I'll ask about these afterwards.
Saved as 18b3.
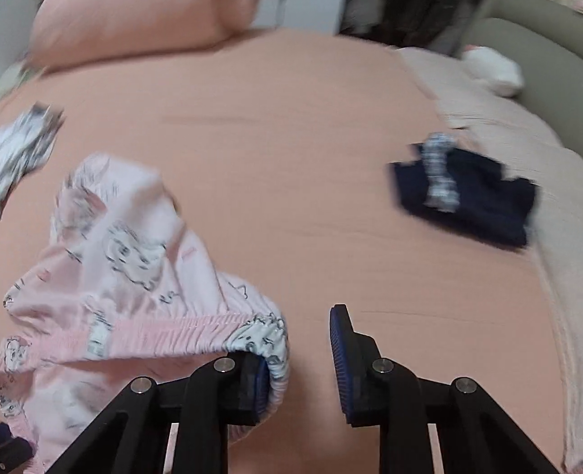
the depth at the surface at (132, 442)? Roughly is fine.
Approximately 4 cm.
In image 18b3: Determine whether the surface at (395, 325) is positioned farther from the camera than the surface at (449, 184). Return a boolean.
False
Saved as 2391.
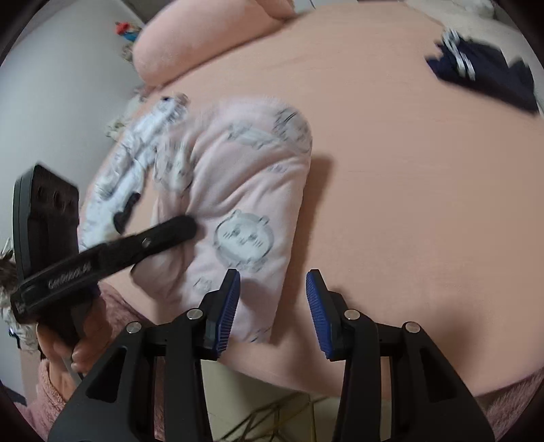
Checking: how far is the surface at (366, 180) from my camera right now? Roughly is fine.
Approximately 17 cm.
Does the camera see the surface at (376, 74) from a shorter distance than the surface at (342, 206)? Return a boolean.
False
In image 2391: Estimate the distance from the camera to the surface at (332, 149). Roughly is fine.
Approximately 21 cm.
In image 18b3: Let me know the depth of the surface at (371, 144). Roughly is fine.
Approximately 36 cm.
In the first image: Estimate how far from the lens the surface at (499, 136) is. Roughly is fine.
Approximately 44 cm.
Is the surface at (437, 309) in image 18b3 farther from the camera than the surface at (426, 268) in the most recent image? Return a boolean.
True
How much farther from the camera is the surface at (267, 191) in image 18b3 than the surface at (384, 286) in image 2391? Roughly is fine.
15 cm.
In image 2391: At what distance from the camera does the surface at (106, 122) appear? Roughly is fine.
Approximately 148 cm.
